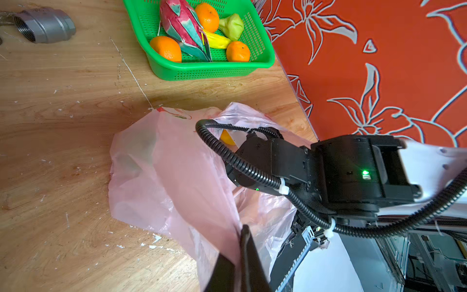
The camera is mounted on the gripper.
If someone accidentally deleted half the image and the orange at <163, 44> vanished, which half went, right or left?
Answer:
Left
With pixel columns counted from the left edge, is the orange at <163, 44>'s column minus the centre column negative or positive?
Answer:
Negative
